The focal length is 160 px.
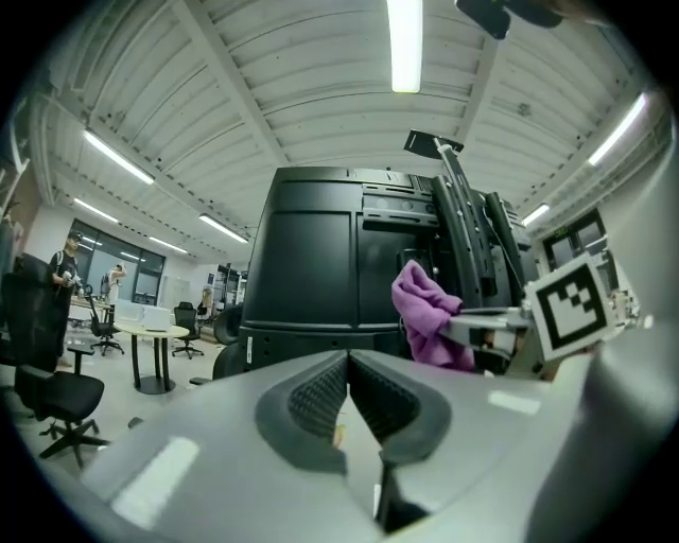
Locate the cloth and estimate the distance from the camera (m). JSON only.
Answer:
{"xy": [424, 318], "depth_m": 0.178}

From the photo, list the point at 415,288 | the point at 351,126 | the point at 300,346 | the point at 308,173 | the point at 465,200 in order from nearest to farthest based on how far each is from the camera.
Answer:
the point at 415,288 → the point at 300,346 → the point at 465,200 → the point at 308,173 → the point at 351,126

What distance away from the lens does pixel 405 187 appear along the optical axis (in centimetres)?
49.3

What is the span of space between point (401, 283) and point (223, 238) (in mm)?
4787

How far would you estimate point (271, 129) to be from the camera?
1265 mm

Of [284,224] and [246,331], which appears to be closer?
[246,331]

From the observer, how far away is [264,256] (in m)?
0.41

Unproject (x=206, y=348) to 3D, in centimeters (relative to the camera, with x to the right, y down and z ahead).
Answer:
(-317.8, 181.3, 283.7)

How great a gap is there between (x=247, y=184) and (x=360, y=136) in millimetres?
1735

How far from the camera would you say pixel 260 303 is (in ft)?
1.22

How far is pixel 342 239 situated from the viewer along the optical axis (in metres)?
0.43

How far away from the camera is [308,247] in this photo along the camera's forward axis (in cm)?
41.8

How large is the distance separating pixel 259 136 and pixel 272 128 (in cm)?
23.3

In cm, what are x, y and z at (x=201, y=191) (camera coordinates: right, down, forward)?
(-237.3, -132.7, 199.2)

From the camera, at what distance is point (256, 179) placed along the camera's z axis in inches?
77.67

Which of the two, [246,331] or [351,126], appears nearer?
[246,331]

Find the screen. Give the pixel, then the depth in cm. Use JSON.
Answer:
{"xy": [318, 276], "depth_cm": 39.5}

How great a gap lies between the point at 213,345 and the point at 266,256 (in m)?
4.53

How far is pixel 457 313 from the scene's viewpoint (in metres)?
0.17
